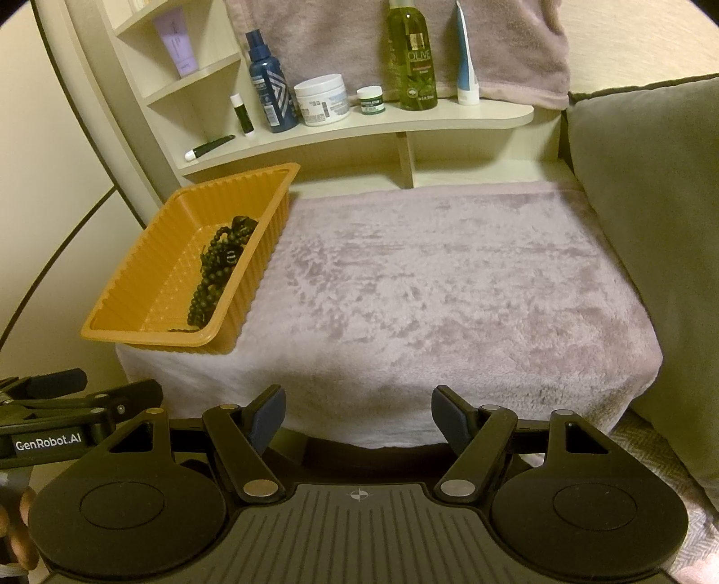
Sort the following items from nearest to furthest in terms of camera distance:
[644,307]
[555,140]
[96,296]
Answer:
[644,307] < [555,140] < [96,296]

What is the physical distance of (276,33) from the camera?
32.6 centimetres

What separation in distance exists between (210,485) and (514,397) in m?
0.241

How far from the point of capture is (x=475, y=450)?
6.9 centimetres

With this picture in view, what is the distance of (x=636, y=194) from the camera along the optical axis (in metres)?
0.226

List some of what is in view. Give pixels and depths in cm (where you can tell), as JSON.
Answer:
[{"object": "bare towel", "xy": [450, 288], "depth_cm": 30.1}, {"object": "cream shelf", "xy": [360, 121], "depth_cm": 36.6}, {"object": "tray", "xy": [148, 288], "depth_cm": 38.0}, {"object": "grey cushion", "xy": [652, 225]}]

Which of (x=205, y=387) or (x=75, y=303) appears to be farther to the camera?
(x=75, y=303)

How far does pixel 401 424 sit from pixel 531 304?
15.7 cm

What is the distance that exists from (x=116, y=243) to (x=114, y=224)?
0.039m

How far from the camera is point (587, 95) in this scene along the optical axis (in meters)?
0.297

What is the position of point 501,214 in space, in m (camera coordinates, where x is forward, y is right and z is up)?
(0.352, 0.165, 0.108)

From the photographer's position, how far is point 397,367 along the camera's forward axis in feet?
0.862

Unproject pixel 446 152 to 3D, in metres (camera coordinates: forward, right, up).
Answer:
(0.452, 0.131, 0.232)

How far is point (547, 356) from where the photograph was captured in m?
0.236

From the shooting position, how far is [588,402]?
231 millimetres

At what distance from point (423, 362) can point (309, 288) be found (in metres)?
0.142

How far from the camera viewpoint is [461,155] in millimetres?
450

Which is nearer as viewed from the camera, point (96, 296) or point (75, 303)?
point (75, 303)
